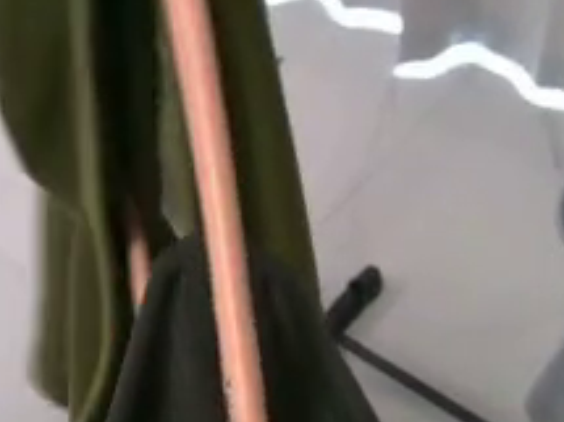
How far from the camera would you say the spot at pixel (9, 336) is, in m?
1.372
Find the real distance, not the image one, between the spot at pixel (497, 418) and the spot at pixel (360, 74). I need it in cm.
72.1
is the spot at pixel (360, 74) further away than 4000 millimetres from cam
no
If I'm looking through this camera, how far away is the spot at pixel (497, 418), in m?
1.240
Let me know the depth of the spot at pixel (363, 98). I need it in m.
1.643
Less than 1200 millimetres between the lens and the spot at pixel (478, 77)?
no
